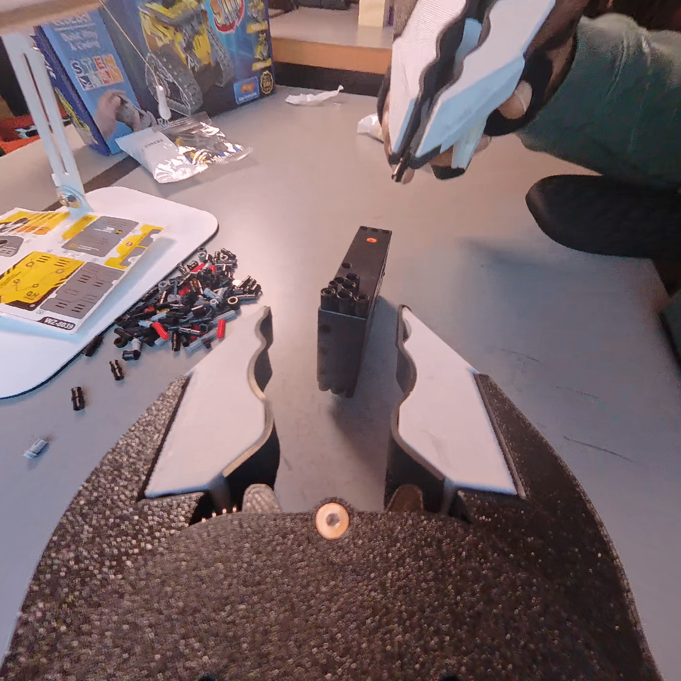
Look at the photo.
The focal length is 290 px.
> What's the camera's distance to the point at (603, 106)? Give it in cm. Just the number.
22
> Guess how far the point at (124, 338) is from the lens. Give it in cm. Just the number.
21
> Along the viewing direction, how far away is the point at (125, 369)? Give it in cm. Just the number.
20
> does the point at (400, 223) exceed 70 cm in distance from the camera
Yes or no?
no
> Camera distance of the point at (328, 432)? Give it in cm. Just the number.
18
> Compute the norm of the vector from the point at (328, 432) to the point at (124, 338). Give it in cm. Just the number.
16
